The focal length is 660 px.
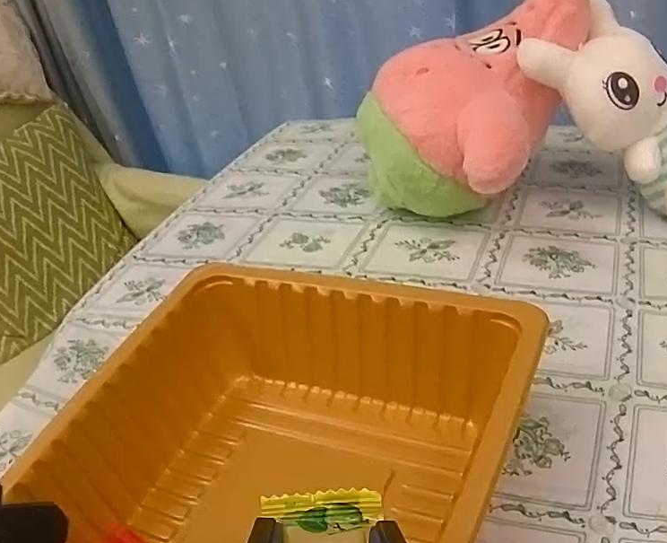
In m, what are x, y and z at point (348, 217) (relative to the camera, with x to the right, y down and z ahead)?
(0.013, -0.046, 0.573)

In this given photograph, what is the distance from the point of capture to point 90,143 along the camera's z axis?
1.380 m

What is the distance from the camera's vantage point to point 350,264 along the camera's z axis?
50.8 cm

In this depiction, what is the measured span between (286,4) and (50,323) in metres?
0.689

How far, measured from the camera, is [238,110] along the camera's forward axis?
1218mm

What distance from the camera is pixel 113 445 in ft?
1.085

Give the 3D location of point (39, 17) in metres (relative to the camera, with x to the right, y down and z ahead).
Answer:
(-0.625, -0.573, 1.292)

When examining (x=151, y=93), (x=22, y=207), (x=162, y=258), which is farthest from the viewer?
(x=151, y=93)

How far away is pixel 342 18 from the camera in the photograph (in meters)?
0.945

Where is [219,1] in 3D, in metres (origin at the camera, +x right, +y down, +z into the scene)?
(-0.193, -0.473, 1.089)

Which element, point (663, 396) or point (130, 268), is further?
point (130, 268)

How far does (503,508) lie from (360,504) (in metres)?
0.197

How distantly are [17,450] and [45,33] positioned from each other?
1188mm

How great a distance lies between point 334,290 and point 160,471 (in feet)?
0.462

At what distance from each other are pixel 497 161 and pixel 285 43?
2.253 feet

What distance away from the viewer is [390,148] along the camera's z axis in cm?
51.3

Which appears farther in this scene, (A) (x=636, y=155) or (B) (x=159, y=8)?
(B) (x=159, y=8)

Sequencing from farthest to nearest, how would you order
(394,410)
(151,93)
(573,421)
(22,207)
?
1. (151,93)
2. (22,207)
3. (394,410)
4. (573,421)

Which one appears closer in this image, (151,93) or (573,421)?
(573,421)

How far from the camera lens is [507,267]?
0.472m

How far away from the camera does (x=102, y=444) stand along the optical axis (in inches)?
12.80

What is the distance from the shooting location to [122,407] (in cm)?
34.1

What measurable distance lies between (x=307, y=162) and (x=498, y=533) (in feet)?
1.577
